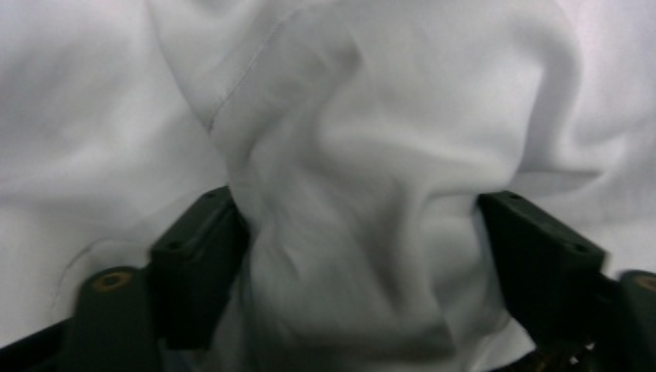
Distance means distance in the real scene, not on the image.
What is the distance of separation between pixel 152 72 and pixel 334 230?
3.76 inches

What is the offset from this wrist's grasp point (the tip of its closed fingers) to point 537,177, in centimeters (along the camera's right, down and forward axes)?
(6.7, -1.1, 0.9)

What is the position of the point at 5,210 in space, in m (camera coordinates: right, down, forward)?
(-0.114, 0.008, 0.118)

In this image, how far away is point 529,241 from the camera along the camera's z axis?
0.077m

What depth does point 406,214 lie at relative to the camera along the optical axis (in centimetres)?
7.6

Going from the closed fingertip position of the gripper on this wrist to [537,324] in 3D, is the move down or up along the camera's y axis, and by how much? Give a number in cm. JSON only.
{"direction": "down", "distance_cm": 2.4}

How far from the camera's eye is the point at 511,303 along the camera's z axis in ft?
0.275

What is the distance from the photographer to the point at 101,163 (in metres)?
0.122

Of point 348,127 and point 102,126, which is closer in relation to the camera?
point 348,127

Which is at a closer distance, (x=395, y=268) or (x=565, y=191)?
(x=395, y=268)

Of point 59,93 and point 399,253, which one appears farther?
point 59,93

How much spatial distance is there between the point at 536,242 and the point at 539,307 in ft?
0.048

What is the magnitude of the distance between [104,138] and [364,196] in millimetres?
103

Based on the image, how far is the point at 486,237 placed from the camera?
3.53 inches

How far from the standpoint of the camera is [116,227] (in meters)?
0.107

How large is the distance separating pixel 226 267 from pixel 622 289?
8.3 centimetres

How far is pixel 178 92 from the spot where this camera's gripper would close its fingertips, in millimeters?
73

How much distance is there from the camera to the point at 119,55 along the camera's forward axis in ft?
0.396

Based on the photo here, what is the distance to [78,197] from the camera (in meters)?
0.123

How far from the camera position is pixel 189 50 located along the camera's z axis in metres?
0.112

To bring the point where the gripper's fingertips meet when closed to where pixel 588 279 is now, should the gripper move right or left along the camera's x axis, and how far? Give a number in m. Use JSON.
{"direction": "right", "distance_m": 0.043}

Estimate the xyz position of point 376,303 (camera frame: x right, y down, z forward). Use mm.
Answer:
(11, 26, 75)

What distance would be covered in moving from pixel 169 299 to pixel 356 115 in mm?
56

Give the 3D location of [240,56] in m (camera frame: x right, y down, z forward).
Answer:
(-0.024, -0.035, 0.091)

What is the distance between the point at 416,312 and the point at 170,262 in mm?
53
